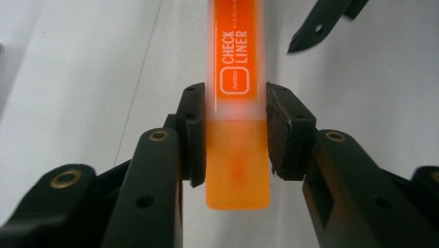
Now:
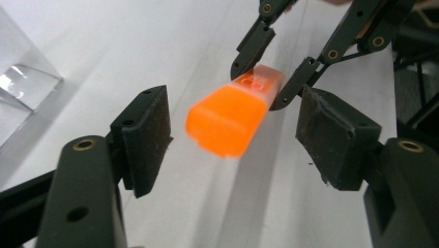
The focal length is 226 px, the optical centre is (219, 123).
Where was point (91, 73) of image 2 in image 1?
[34, 32]
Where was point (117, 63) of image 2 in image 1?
[62, 11]
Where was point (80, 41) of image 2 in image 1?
out of view
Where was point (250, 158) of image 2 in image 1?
hidden
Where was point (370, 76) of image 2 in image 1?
out of view
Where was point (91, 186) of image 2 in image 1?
on the gripper
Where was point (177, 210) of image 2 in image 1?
hidden
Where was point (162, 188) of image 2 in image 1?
hidden
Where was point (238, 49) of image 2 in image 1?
moved
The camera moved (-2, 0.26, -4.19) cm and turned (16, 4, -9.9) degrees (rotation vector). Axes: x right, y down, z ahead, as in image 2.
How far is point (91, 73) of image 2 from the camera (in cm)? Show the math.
In image 1: (34, 32)
Lens distortion: small
With the camera's turn undone = (34, 32) rotated by (-16, -4, 9.9) degrees = (37, 66)
Disparity in x = 37 − 91 = -54 px
Pixels from centre = 37 − 219 = -182 px
Depth = (focal length × move right − pixels from centre × move ahead) ÷ disparity = (226 × (-2) − (-182) × (-4.19)) ÷ (-54) = (-452 − 762.58) ÷ (-54) = -1214.58 ÷ (-54) = 22.5 cm
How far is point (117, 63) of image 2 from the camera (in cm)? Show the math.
In image 1: (62, 11)
Lens distortion: small
With the camera's turn undone = (62, 11) rotated by (-16, -4, 9.9) degrees = (72, 54)
Disparity in x = 72 − 117 = -45 px
Pixels from centre = 72 − 219 = -147 px
Depth = (focal length × move right − pixels from centre × move ahead) ÷ disparity = (226 × (-2) − (-147) × (-4.19)) ÷ (-45) = (-452 − 615.93) ÷ (-45) = -1067.93 ÷ (-45) = 23.7 cm
